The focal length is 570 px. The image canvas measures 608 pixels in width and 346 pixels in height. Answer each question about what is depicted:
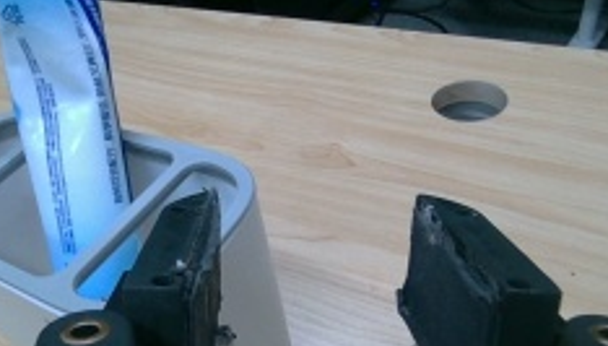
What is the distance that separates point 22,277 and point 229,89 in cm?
30.5

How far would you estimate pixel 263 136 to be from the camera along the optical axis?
0.40 m

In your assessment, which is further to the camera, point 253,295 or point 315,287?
point 315,287

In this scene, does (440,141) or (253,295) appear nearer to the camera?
(253,295)

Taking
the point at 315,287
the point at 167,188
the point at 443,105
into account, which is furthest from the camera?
the point at 443,105

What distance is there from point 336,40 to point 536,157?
0.685 feet

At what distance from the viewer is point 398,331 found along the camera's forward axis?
10.50 inches

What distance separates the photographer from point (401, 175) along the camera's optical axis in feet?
1.15

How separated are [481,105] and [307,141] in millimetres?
129

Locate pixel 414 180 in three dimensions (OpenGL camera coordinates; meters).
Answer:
(0.066, -0.005, -0.346)

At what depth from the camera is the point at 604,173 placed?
1.077 feet

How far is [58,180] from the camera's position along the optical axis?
0.21 m

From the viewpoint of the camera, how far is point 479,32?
175.5cm

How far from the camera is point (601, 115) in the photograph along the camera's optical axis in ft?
1.20

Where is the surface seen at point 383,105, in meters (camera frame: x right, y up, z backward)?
(0.055, 0.047, -0.409)

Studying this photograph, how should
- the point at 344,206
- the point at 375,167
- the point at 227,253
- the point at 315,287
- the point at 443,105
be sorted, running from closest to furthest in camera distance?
the point at 227,253, the point at 315,287, the point at 344,206, the point at 375,167, the point at 443,105

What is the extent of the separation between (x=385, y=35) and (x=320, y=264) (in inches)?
9.72

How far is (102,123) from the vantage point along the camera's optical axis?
0.20 metres

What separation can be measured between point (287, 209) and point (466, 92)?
169mm

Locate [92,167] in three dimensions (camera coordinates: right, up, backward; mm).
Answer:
(-79, 2, -207)

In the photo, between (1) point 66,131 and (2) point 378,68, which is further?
(2) point 378,68

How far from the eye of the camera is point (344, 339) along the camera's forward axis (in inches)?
10.56

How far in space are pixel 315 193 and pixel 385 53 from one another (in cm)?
16.5
